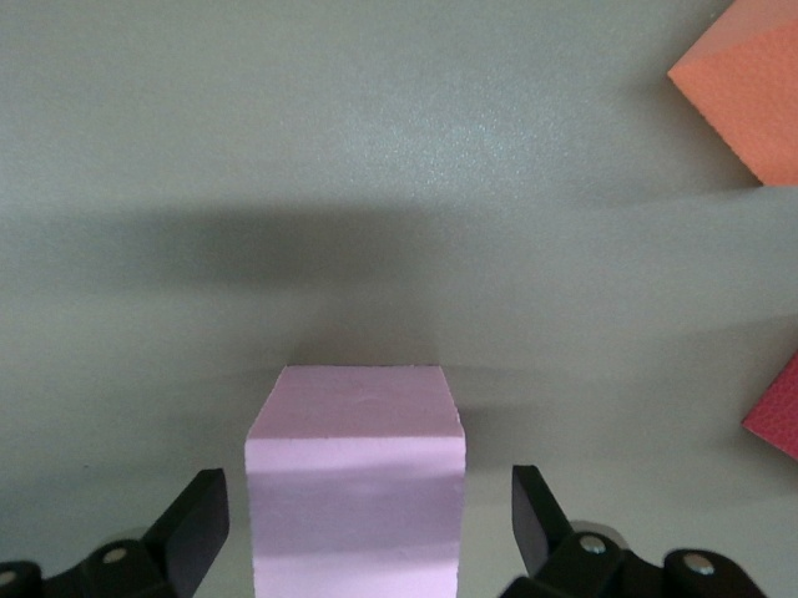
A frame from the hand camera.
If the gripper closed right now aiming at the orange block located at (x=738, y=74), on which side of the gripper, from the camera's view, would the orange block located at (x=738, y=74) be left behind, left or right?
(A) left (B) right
B
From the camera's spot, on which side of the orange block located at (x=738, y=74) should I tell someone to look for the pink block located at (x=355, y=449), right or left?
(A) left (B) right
A
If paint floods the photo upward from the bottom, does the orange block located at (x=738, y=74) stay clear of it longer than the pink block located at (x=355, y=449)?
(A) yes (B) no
A
